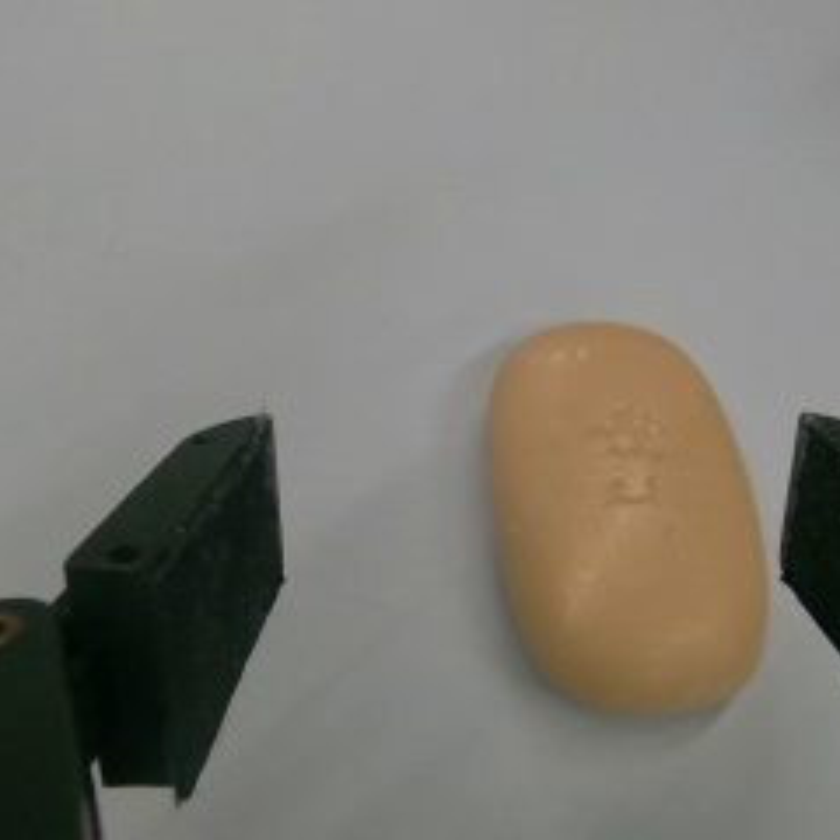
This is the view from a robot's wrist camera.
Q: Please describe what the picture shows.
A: The picture shows an orange-tan bar of soap with a worn imprint, lying on a plain pale grey surface between the two dark jaws of a gripper.
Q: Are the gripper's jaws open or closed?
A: The gripper's jaws are open.
Q: what is distance of the soap bar located at [624, 512] to the camera
A: about 6.0 in
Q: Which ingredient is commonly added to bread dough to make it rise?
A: Yeast
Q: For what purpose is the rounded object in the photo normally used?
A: Washing the hands or body
Q: Could you tell me whether the soap bar located at [624, 512] would fit into a gap 1.1 in wide? Write 1 for yes and 0 for no.
A: 0
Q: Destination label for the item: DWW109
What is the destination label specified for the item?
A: DWW109
Q: If you measured the soap bar located at [624, 512] with a tape, what would you get along its longest side?
A: about 3.4 in
